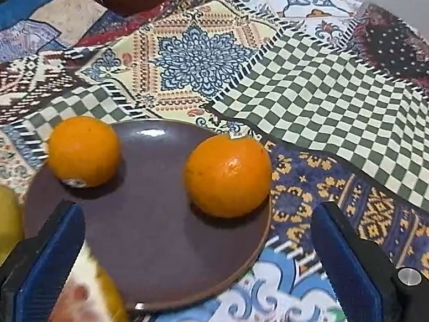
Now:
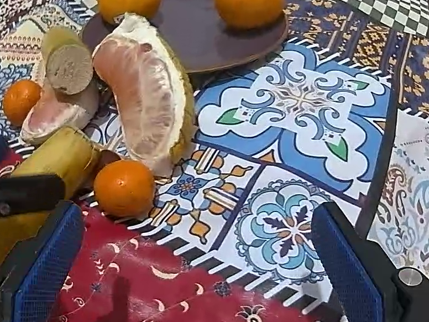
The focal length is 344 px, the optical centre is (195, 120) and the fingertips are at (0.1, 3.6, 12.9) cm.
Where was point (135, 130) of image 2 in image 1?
out of view
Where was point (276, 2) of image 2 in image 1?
[259, 192]
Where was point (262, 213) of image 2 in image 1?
out of view
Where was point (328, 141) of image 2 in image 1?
out of view
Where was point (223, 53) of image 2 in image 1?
[182, 274]
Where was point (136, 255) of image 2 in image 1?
out of view
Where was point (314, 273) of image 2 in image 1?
out of view
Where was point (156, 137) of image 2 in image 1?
out of view
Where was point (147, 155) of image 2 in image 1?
out of view
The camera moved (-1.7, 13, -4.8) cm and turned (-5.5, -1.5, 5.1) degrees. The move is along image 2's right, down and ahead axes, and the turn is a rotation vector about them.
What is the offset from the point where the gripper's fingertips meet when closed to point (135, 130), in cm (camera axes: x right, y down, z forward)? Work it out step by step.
Same point in image 1: out of view, so can't triangulate
Depth ≈ 20.9 cm
Right of the camera = (x - centre x) × depth / focal length = (135 - 195) × 20.9 / 344 = -3.6 cm
Down from the camera = (y - centre y) × depth / focal length = (130 - 120) × 20.9 / 344 = 0.6 cm
Offset = (right, down, depth) - fingertips = (-3.6, 0.6, 20.9) - (0.1, 3.6, 12.9) = (-3.7, -3.0, 8.0) cm
Between the fingers? no
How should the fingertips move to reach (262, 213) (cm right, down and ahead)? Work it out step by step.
Same point in image 1: out of view, so can't triangulate
Depth ≈ 17.7 cm
Right of the camera ≈ 3.6 cm
Down from the camera ≈ 5.0 cm
Offset = (right, down, depth) - fingertips = (3.6, 5.0, 17.7) - (0.1, 3.6, 12.9) = (3.5, 1.4, 4.8) cm
Between the fingers? no
